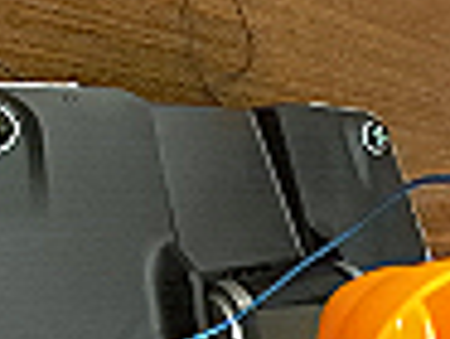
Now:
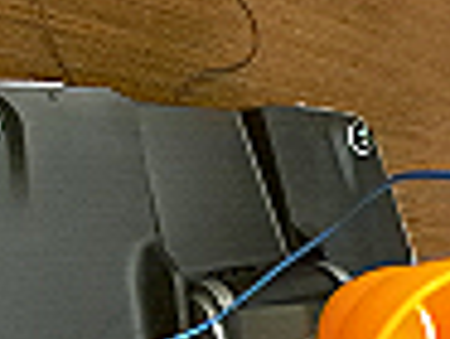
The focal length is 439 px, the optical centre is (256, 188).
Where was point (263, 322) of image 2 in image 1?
[282, 322]
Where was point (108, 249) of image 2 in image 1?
[126, 250]
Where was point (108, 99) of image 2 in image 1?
[123, 99]
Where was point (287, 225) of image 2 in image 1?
[302, 224]
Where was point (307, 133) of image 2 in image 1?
[321, 132]
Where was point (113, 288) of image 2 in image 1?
[131, 288]
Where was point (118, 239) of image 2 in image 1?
[135, 240]
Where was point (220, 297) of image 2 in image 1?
[238, 298]
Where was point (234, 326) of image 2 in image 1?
[253, 326]
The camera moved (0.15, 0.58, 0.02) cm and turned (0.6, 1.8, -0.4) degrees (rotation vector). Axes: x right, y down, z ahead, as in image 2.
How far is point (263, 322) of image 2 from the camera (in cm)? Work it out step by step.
Match in image 1: (282, 322)
Lens distortion: small
Corrected for the turn = (282, 322) rotated by (-0.6, -1.8, 0.4) degrees = (267, 327)
Shift in y = 327 - 322 = 5 px, too small to triangulate
Estimated depth ~ 36.1 cm
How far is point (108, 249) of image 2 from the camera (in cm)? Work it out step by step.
Match in image 1: (126, 250)
Lens distortion: small
Corrected for the turn = (126, 250) rotated by (-0.6, -1.8, 0.4) degrees = (110, 254)
Shift in y = 254 - 249 = 5 px, too small to triangulate
Estimated depth ~ 43.9 cm
